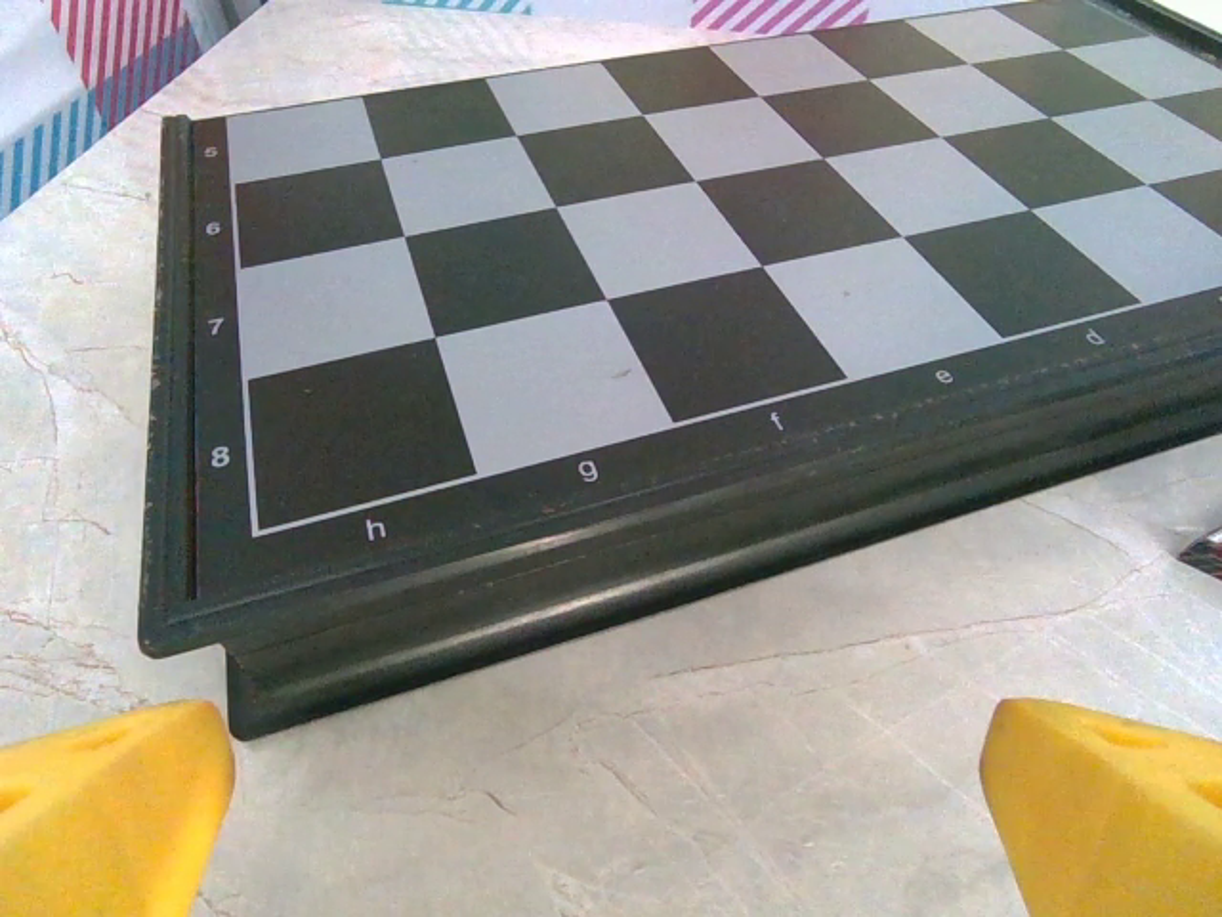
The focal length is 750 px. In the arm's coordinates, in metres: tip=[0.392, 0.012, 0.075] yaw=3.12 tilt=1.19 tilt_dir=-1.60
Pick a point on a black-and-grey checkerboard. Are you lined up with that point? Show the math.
Black-and-grey checkerboard: pixel (503, 304)
Where the gripper would land if lowered straight down: (595, 866)
Error right in the image ≈ -0.022 m
Error up in the image ≈ 0.106 m
Image right, in the arm's axes = (cos(yaw), sin(yaw)) = (cos(3.12), sin(3.12)) = (-1.000, 0.022)
Image up, in the arm's axes = (-sin(yaw), cos(yaw)) = (-0.022, -1.000)
Move = error right * image right + error up * image up = -0.022 * (-1.000, 0.022) + 0.106 * (-0.022, -1.000) = (0.020, -0.106) m
Target = tip + move = (0.392, 0.012) + (0.020, -0.106) = (0.412, -0.094) m
Length of the move = sqrt(0.020^2 + (-0.106)^2) = 0.108 m
Lined up (within 0.02 m)? 0.108 >= 0.02, so no
